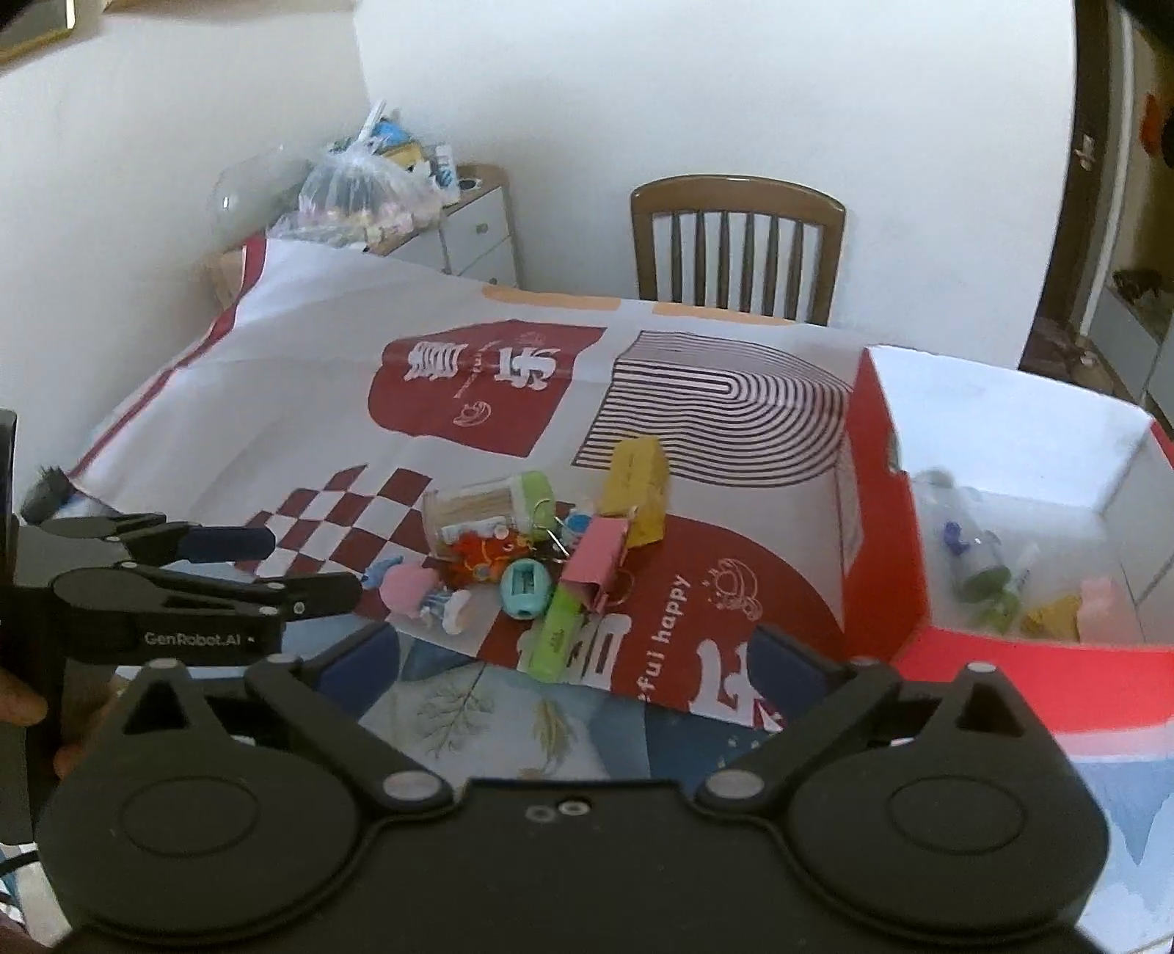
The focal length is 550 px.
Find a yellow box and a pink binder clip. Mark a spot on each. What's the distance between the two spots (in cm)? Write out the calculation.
Yellow box: pixel (637, 475), depth ~ 34.9 cm
Pink binder clip: pixel (588, 574), depth ~ 30.0 cm
Difference in the image plane ~ 6.6 cm
Depth difference = 34.9 - 30.0 = 4.9 cm
Total distance = sqrt(difference in the image plane**2 + depth difference**2) = sqrt(6.6**2 + 4.9**2) = 8.2 cm
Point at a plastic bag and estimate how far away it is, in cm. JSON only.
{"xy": [356, 197], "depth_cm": 79.9}
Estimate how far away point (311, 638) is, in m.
0.318
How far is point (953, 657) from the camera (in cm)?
17.6
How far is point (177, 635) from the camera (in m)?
0.138
